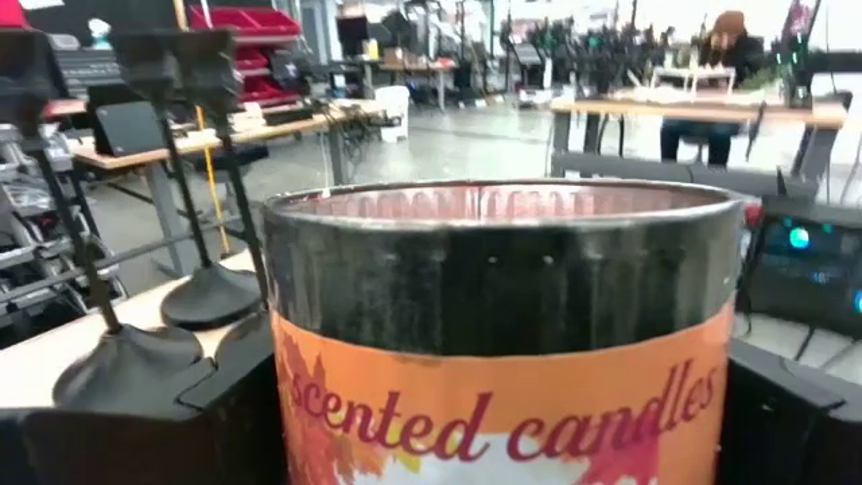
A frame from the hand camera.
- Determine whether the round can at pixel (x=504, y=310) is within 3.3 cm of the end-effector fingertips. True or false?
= False.
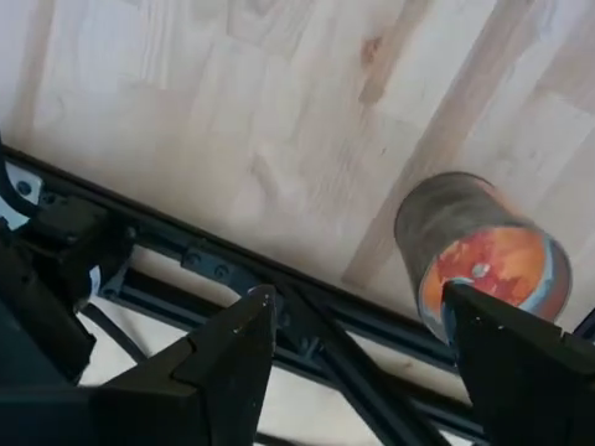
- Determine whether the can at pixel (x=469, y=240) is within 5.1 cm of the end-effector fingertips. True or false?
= False.
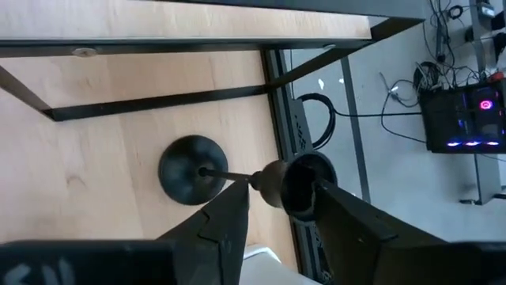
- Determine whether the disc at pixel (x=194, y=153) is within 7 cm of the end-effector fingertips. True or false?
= False.
